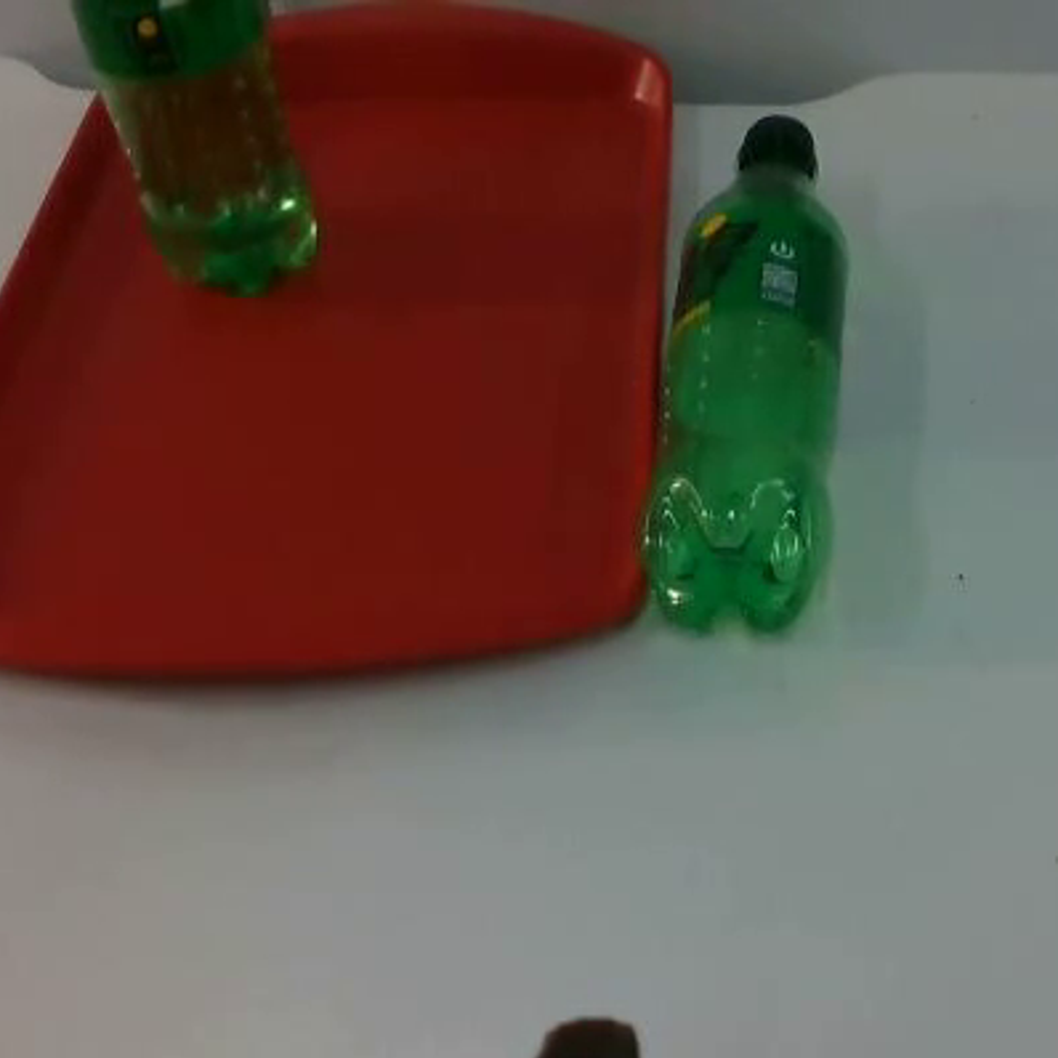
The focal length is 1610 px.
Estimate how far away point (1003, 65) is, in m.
0.723
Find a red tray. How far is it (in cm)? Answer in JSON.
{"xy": [381, 463], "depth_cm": 57.6}
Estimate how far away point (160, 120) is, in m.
0.583
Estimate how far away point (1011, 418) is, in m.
0.576
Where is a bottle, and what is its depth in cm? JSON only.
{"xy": [735, 519], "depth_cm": 48.1}
